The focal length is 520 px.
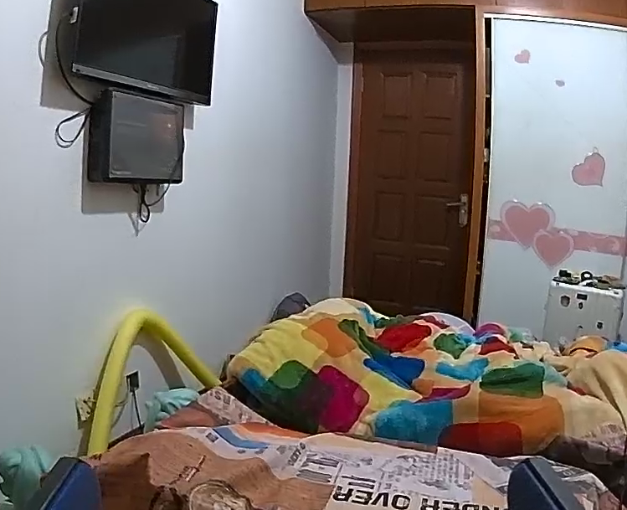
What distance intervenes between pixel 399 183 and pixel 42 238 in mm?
2496

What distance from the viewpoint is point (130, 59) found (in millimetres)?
1450

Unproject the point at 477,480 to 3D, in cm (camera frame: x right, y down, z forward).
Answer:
(28.0, 37.2, 77.4)

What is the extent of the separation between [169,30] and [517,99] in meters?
1.772

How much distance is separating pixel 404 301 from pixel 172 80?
2.280m

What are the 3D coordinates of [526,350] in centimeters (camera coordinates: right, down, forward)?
(66.2, 28.0, 147.3)

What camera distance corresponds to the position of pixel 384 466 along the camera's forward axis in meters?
0.829

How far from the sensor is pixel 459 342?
1.417m

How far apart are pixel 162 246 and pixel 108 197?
0.348 meters

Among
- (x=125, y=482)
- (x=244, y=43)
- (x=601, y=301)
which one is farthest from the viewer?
(x=244, y=43)

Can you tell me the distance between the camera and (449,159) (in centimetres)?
323.8

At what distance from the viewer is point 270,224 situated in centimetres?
267.5

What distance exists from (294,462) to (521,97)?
7.575 feet

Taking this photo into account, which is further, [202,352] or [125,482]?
[202,352]

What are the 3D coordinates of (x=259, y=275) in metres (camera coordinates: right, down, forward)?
(-0.270, 0.104, 2.592)

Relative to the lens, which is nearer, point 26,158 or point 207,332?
point 26,158

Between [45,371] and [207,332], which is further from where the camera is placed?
[207,332]

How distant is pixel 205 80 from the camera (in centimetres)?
184.3

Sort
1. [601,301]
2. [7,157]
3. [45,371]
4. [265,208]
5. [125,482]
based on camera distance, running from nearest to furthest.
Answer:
[125,482] < [7,157] < [45,371] < [601,301] < [265,208]

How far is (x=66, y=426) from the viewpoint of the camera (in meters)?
1.400

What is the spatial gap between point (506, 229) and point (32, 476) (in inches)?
93.54

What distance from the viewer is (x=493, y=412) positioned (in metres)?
0.970

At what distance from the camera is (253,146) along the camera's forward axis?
242.8cm
